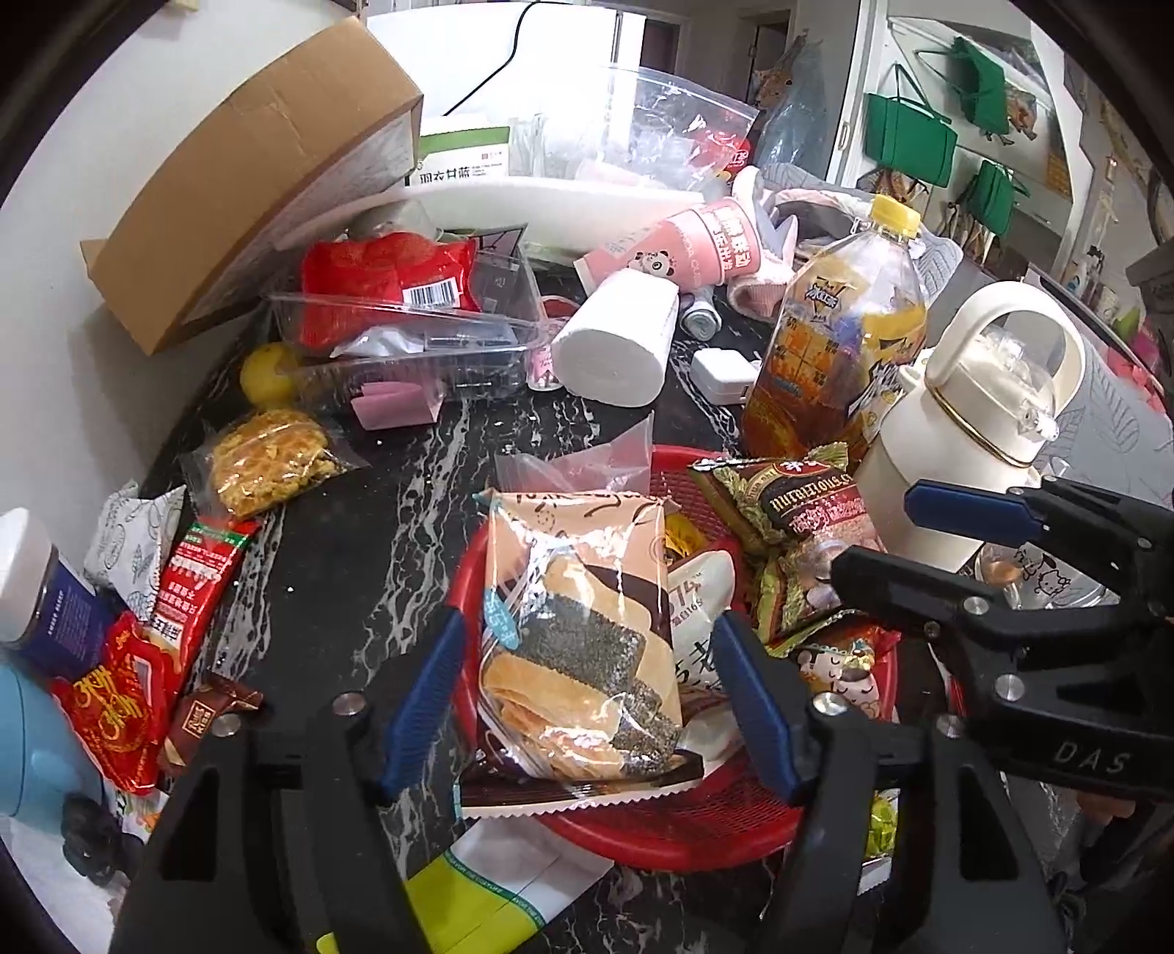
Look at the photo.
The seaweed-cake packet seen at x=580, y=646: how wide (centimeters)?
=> The seaweed-cake packet seen at x=580, y=646: about 5.2 cm.
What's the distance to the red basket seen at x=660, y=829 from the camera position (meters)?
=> It's about 0.112 m away.
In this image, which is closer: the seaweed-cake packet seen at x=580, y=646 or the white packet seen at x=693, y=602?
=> The seaweed-cake packet sits closer.
